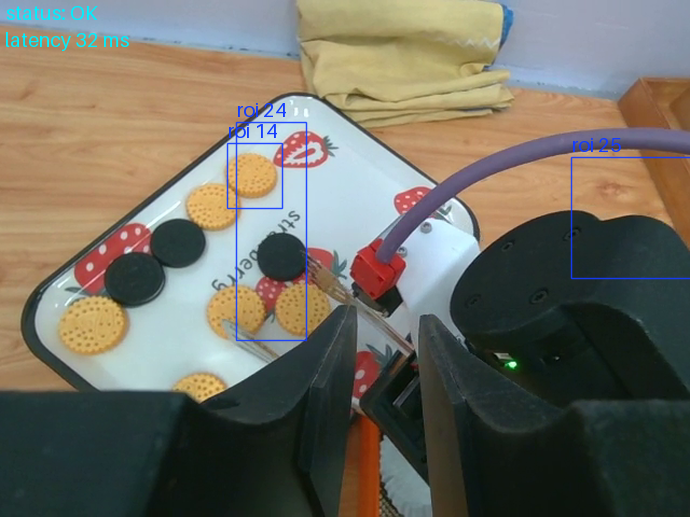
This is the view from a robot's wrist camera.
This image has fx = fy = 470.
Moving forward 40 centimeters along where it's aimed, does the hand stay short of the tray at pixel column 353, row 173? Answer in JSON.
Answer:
{"estimate": false}
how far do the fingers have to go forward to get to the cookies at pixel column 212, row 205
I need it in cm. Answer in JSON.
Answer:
{"estimate_cm": 23.5}
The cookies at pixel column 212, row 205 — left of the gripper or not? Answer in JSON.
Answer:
{"estimate": true}
